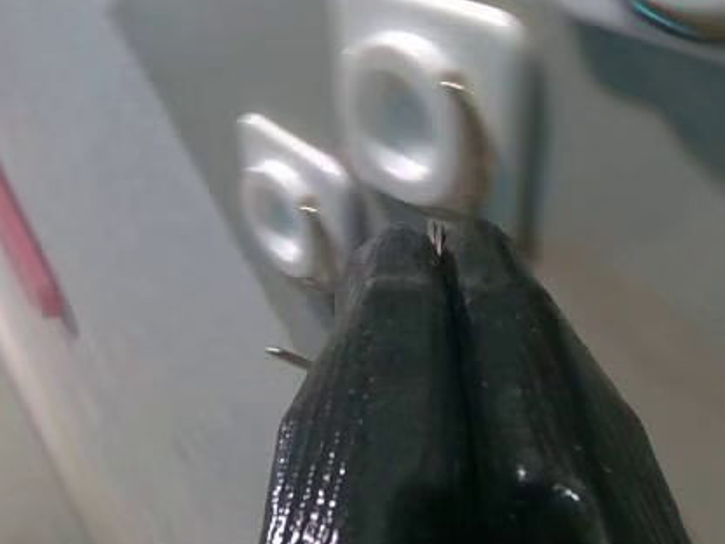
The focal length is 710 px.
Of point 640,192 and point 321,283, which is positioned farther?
point 321,283

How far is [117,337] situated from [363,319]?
36.4 centimetres

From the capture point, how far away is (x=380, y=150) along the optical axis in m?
0.12

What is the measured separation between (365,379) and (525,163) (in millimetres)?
52

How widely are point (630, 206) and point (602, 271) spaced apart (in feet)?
0.04

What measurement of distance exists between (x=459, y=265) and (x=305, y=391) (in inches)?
1.07

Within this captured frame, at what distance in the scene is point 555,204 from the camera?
0.10 m

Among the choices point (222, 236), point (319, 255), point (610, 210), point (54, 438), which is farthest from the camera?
point (54, 438)

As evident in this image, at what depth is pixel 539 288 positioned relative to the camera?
0.08m

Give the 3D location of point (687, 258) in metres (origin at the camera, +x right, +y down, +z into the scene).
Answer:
(0.041, -0.002, 0.088)

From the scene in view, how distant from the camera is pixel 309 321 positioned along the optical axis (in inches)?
7.48

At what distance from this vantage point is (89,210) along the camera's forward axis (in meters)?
0.34

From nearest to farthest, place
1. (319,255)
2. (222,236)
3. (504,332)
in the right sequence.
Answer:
(504,332), (319,255), (222,236)

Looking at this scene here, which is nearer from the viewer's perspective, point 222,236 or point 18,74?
point 222,236

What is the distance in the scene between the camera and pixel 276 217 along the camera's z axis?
0.16 metres

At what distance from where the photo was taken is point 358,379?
0.216ft

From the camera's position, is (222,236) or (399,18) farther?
(222,236)

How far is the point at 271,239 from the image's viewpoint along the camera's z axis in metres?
0.17

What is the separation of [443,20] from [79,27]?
0.617 ft

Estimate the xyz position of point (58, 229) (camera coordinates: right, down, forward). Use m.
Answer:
(-0.178, -0.025, 0.415)

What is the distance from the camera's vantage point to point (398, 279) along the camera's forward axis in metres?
0.08

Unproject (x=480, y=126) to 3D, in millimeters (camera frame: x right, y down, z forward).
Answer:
(17, -21, 101)

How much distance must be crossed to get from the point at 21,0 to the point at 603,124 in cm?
27.4
